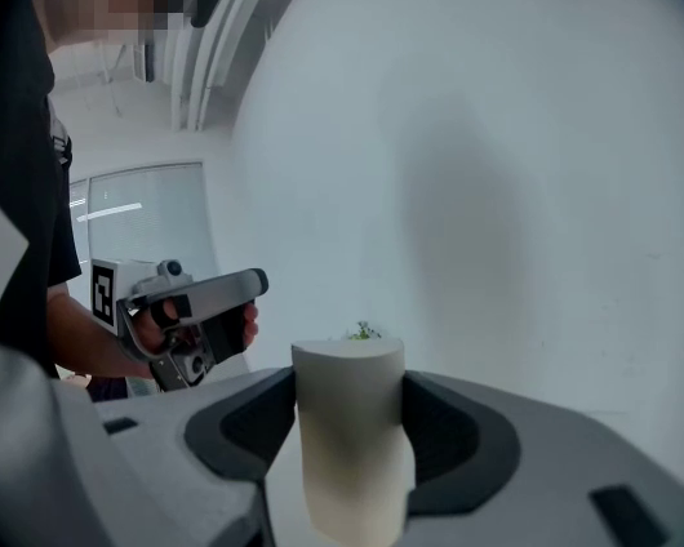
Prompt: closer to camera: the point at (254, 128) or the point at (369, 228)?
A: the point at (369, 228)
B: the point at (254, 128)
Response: A

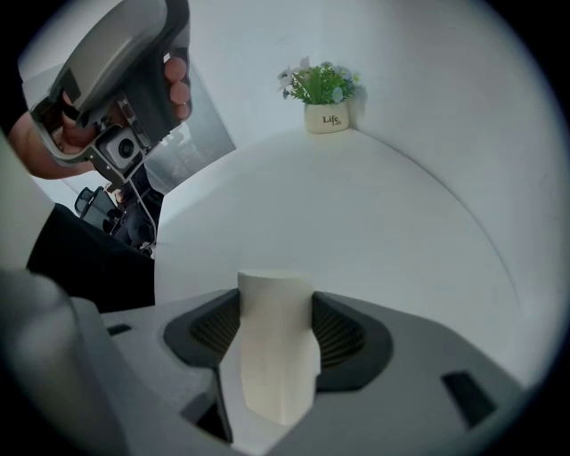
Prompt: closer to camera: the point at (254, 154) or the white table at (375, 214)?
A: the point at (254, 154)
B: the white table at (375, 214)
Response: B

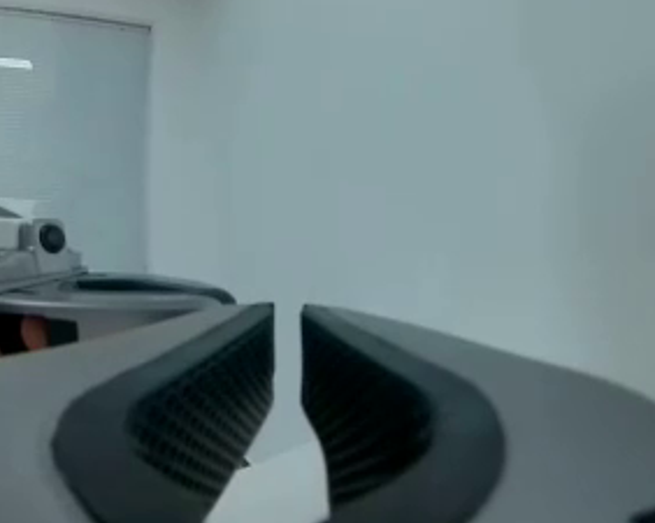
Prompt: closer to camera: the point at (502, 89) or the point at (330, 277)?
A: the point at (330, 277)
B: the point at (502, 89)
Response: B

